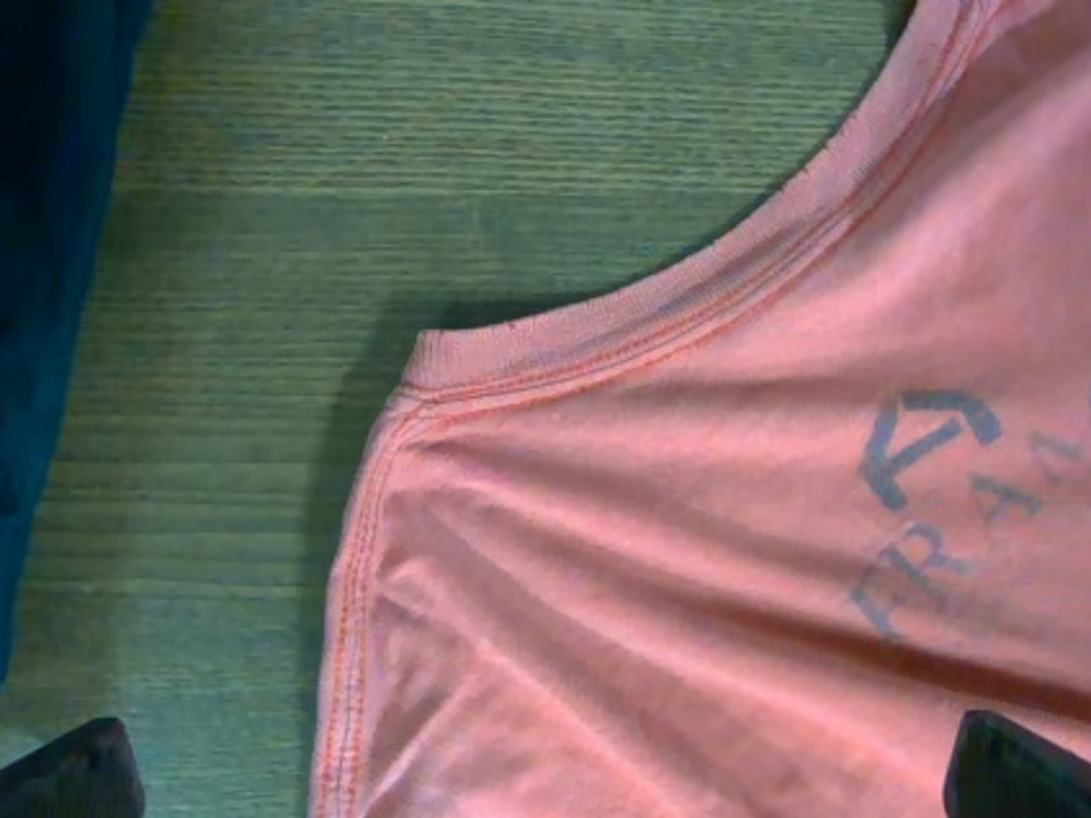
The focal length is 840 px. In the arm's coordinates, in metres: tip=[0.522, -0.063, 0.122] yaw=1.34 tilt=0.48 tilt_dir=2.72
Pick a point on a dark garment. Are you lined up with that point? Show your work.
Dark garment: pixel (9, 65)
Going straight down, the gripper lands at: (498, 599)
Gap right in the picture: about -0.103 m
Gap up in the picture: about 0.115 m
Picture right, in the arm's axes = (cos(yaw), sin(yaw)) = (cos(1.34), sin(1.34)) = (0.229, 0.973)
Picture up, in the arm's axes = (-sin(yaw), cos(yaw)) = (-0.973, 0.229)
Move = gap right * picture right + gap up * picture up = -0.103 * (0.229, 0.973) + 0.115 * (-0.973, 0.229) = (-0.135, -0.074) m
New position = tip + move = (0.522, -0.063) + (-0.135, -0.074) = (0.387, -0.137) m
Length of the move = sqrt((-0.135)^2 + (-0.074)^2) = 0.154 m
Lined up (within 0.02 m)? 0.154 >= 0.02, so no
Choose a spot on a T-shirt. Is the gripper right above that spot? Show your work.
T-shirt: pixel (922, 466)
Going straight down, the gripper lands at: (498, 599)
Gap right in the picture: about 0.118 m
Gap up in the picture: about 0.036 m
Picture right, in the arm's axes = (cos(yaw), sin(yaw)) = (cos(1.34), sin(1.34)) = (0.229, 0.973)
Picture up, in the arm's axes = (-sin(yaw), cos(yaw)) = (-0.973, 0.229)
Move = gap right * picture right + gap up * picture up = 0.118 * (0.229, 0.973) + 0.036 * (-0.973, 0.229) = (-0.008, 0.123) m
New position = tip + move = (0.522, -0.063) + (-0.008, 0.123) = (0.514, 0.060) m
Length of the move = sqrt((-0.008)^2 + 0.123^2) = 0.123 m
Lined up (within 0.02 m)? 0.123 >= 0.02, so no
